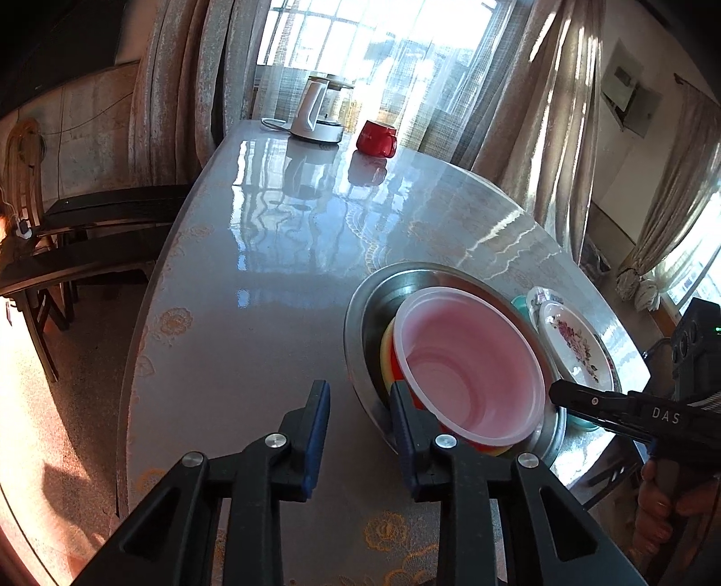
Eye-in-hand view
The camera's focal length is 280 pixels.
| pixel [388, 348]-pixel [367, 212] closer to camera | Pixel [388, 348] |
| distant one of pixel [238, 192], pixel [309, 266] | Pixel [238, 192] |
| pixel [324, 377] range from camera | 19 cm |
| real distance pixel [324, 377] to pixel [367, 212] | 26 cm |
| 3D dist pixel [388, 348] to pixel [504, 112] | 129 cm |
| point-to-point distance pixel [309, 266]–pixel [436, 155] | 118 cm |
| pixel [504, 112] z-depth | 84 cm |
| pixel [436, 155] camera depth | 111 cm |
